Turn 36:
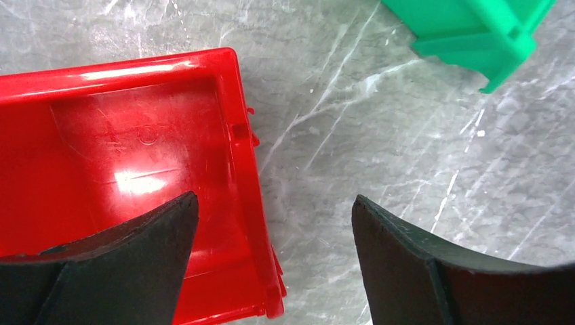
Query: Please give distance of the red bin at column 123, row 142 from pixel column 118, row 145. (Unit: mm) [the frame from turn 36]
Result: 3
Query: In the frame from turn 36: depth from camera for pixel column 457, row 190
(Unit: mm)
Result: 269
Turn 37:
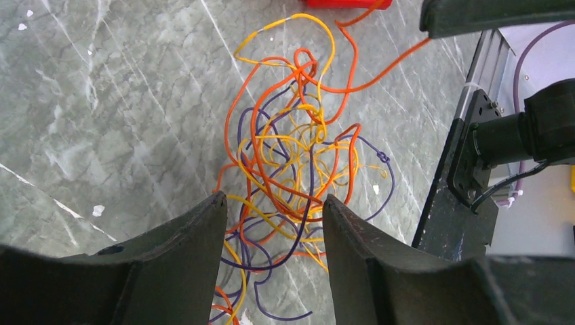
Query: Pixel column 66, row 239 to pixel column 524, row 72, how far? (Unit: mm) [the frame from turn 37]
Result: 765
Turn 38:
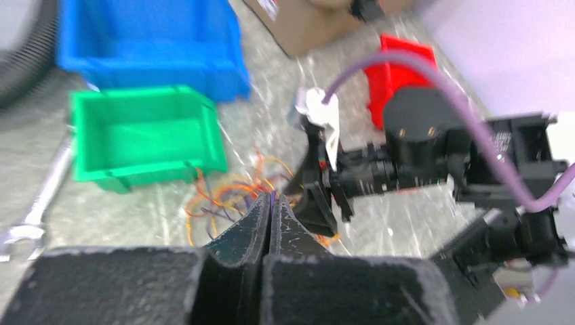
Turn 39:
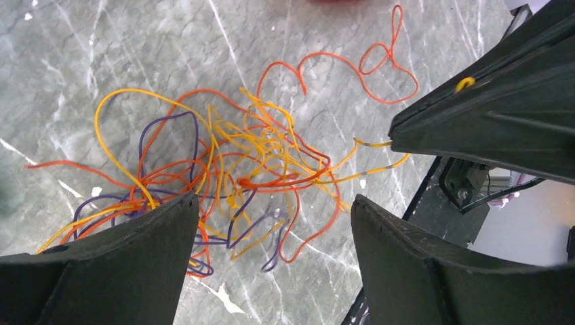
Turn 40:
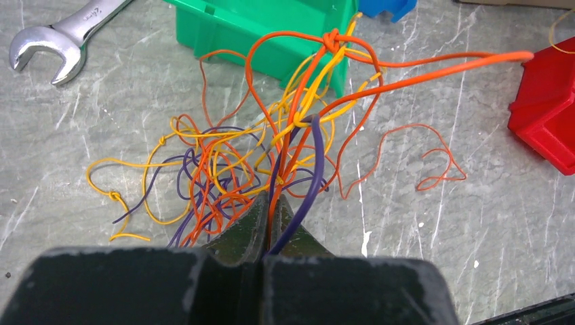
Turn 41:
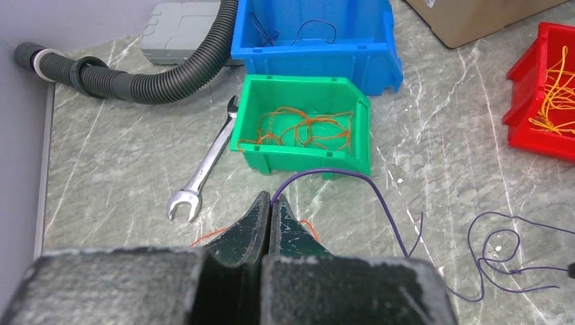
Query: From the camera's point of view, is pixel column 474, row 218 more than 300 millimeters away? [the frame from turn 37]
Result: yes
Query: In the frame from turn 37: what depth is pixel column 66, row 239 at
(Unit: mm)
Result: 168
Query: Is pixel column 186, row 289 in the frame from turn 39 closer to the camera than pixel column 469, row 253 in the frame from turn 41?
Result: yes
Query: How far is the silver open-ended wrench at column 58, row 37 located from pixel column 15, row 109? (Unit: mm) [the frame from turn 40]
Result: 68
